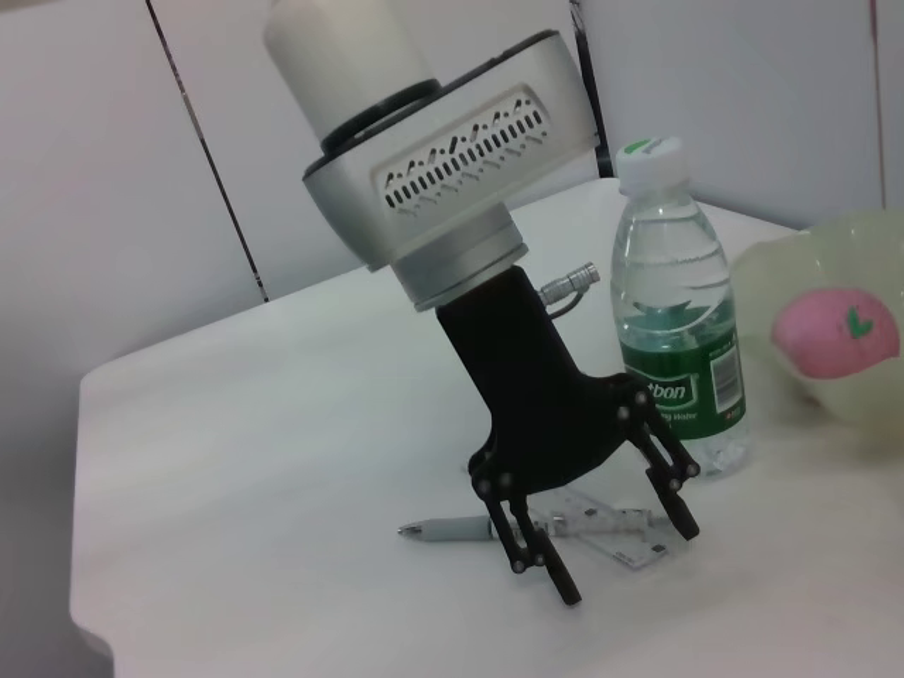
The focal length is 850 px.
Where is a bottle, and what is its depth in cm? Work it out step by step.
Pixel: (673, 300)
Opposite edges: (614, 318), (733, 299)
Size in the image = √((733 − 614)² + (318 − 299)²) = 121 px
Physical size ≈ 5.8 cm
Depth = focal length × physical size / size in the image = 850 × 5.8 / 121 = 40.7 cm
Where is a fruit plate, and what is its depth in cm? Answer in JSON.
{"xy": [852, 253], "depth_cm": 57.6}
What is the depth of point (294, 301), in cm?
87.5
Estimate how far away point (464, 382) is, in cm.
62.9
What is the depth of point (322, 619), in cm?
43.9
